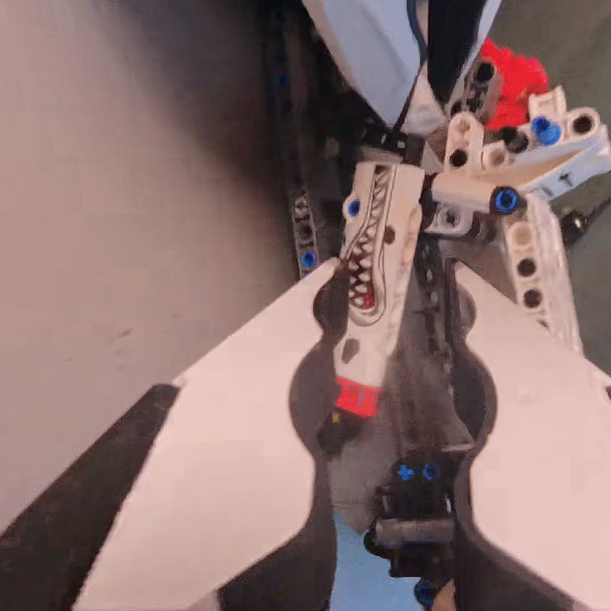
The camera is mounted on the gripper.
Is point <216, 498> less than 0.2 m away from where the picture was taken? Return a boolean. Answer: True
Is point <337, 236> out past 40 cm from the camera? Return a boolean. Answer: False
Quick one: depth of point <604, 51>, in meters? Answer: 0.267 m.
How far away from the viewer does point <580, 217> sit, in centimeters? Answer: 22.7 cm.
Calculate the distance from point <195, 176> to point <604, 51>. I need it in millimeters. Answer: 221 mm.
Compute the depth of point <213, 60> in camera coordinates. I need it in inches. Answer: 6.8 in.
